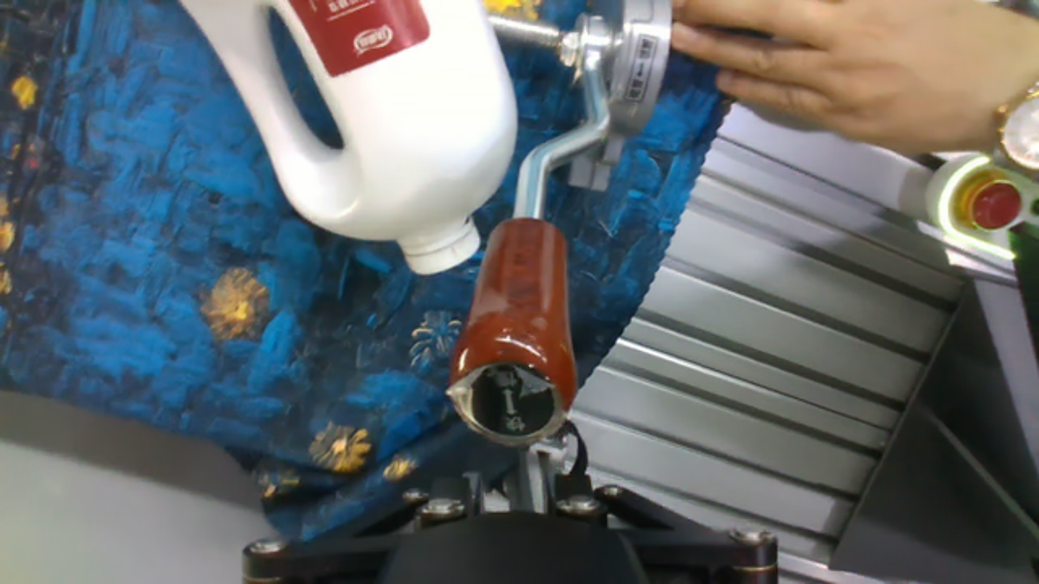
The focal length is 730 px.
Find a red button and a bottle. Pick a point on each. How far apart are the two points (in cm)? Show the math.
Red button: pixel (997, 200), depth: about 42.6 cm
Bottle: pixel (401, 55), depth: about 30.0 cm
Gap in the image plane: about 32.7 cm
Depth gap = 42.6 - 30.0 = 12.6 cm
Straight-line distance = sqrt(gap in the image plane^2 + depth gap^2) = sqrt(32.7^2 + 12.6^2) = 35.0 cm
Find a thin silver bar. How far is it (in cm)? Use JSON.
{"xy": [578, 140], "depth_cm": 31.4}
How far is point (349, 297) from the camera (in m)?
0.459
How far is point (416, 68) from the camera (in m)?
0.304
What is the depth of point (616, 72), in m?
0.340
